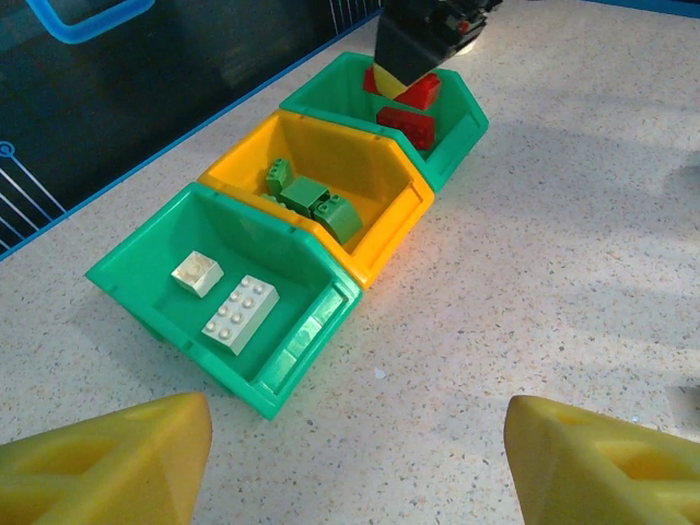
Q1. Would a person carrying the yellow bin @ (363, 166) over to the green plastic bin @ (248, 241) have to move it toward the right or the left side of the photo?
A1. Left.

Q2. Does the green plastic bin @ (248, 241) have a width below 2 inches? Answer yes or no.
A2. No.

